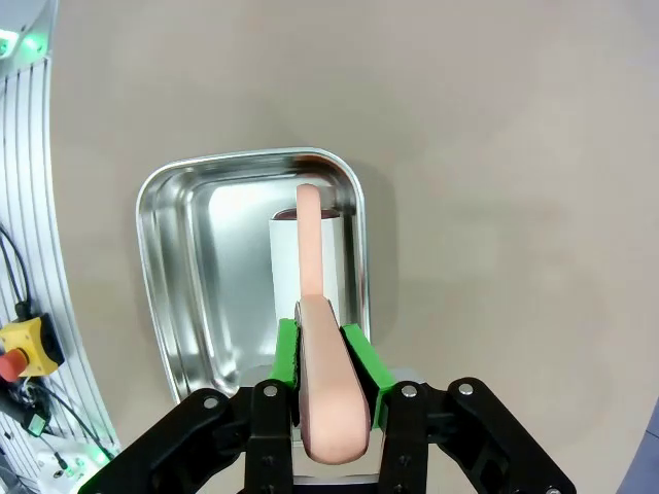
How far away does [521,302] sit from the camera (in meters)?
0.26

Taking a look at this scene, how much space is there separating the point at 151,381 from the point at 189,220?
0.14m

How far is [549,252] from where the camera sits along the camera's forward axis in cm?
25.2

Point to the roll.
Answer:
[288, 253]

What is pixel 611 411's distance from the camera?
28.5cm

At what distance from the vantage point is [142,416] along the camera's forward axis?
0.940ft

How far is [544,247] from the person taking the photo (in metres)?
0.25

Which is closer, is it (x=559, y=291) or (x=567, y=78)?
(x=567, y=78)

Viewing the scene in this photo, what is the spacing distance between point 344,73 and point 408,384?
201mm

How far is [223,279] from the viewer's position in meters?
0.26

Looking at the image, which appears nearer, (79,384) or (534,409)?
(534,409)

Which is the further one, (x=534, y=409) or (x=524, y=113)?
(x=534, y=409)

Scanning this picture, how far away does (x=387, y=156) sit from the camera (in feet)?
0.79

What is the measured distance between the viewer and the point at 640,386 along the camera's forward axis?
280 millimetres

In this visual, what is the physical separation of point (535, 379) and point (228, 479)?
0.29m

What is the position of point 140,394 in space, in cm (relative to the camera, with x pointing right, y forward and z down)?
(-16.7, 28.1, 12.3)

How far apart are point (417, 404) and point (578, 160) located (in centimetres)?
24.4

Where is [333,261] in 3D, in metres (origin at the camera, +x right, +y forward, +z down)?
(0.001, 0.199, 0.004)

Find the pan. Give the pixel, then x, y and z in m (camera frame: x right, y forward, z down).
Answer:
[180, 268], at (-0.102, 0.239, 0.010)
